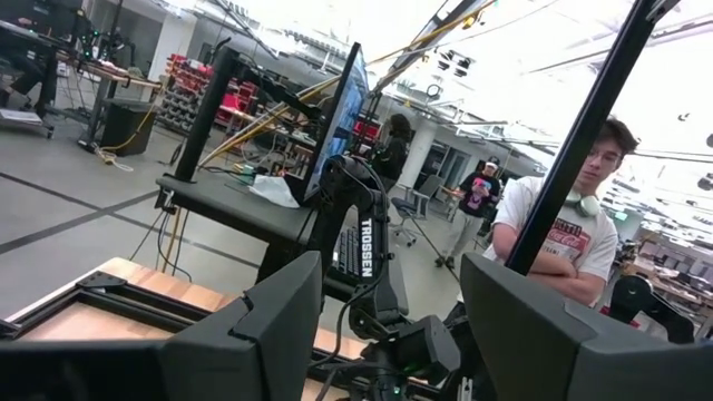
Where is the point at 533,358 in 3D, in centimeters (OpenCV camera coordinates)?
(3.4, 3.0, 6.9)

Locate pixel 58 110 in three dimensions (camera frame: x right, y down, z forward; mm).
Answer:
(-3430, -1056, 4063)

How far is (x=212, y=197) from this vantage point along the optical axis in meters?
1.00

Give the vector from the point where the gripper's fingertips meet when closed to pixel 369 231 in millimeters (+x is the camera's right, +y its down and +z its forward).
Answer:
(5, 25, 464)

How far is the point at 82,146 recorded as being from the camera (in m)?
3.84

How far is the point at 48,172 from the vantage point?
3.01m

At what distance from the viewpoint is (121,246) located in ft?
7.98

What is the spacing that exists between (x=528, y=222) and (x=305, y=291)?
66.9cm

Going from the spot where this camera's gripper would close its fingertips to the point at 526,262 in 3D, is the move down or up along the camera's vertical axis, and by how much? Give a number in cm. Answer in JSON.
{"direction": "down", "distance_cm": 9.0}

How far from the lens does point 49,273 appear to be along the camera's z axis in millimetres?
1938

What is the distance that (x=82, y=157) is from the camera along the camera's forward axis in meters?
3.57

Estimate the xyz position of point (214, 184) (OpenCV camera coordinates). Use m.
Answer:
(-0.446, -0.059, 1.105)

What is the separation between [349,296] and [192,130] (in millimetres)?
633

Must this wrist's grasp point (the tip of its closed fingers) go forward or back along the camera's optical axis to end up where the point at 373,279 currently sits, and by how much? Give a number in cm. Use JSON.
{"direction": "forward", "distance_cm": 44.1}

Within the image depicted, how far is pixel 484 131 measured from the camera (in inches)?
192.62

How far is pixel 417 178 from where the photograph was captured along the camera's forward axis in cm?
526.3

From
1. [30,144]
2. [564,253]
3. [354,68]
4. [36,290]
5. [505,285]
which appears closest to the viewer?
[505,285]

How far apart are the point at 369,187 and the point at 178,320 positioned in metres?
0.44

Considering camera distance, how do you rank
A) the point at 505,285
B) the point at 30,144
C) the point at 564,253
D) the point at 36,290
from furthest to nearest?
the point at 30,144 → the point at 36,290 → the point at 564,253 → the point at 505,285

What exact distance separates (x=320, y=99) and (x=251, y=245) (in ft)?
7.42

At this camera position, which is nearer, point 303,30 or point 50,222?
point 50,222

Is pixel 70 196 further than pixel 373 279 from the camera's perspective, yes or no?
Yes

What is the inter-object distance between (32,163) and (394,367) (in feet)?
12.68

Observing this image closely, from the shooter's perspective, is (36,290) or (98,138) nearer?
(36,290)

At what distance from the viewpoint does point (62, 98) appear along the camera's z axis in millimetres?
4222

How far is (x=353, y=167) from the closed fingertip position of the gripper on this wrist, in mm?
512

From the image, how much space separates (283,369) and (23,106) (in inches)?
202.19
